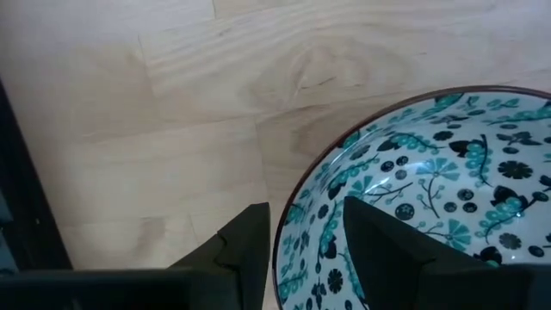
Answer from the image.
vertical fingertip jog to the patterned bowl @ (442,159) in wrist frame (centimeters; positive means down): -1.2
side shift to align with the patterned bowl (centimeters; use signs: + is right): 6.4
